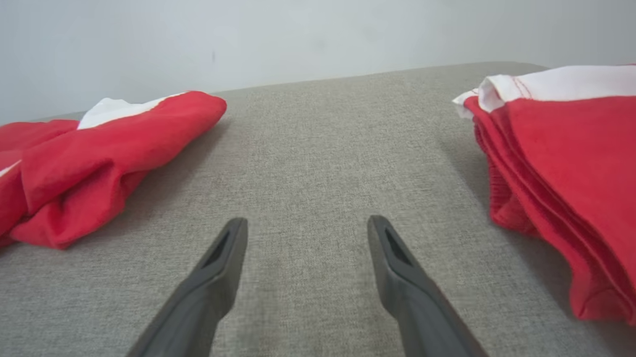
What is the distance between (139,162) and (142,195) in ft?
0.11

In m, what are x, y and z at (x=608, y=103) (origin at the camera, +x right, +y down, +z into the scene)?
(0.146, -0.038, 0.152)

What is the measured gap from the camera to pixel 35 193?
16.0 centimetres

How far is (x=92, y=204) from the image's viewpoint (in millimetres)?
163

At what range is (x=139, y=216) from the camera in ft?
0.60

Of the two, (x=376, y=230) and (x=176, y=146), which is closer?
(x=376, y=230)

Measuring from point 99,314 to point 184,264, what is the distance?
0.04 meters

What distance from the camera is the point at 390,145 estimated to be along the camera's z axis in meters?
0.22

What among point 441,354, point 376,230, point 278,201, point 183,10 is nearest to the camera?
point 441,354

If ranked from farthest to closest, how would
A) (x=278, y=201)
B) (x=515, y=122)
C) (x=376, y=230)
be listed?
(x=278, y=201) → (x=515, y=122) → (x=376, y=230)

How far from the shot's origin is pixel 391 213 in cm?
17.1

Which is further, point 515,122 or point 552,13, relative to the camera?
point 552,13

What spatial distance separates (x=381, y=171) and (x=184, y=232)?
0.13 m

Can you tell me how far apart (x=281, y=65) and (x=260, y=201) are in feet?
1.22

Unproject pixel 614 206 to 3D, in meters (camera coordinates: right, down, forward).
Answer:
(0.119, 0.011, 0.116)

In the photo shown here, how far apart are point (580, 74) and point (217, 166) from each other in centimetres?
22.1

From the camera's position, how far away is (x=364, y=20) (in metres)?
0.47

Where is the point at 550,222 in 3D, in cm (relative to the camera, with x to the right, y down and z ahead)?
(10.0, 1.9, 12.6)

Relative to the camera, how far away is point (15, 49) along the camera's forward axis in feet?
1.52

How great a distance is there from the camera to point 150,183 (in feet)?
0.69

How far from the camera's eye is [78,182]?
0.17 m

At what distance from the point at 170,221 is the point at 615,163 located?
0.753 ft

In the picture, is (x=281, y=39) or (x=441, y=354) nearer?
(x=441, y=354)
